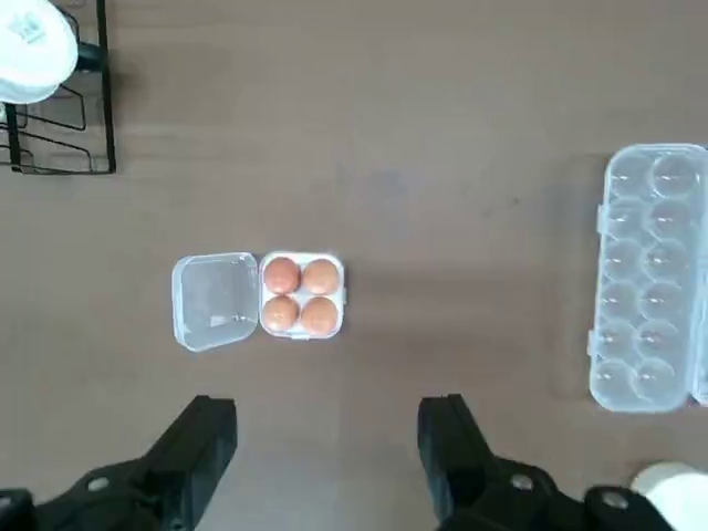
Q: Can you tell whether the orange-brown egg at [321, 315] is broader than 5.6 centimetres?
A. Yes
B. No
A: B
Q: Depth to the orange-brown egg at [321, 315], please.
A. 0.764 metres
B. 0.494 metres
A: B
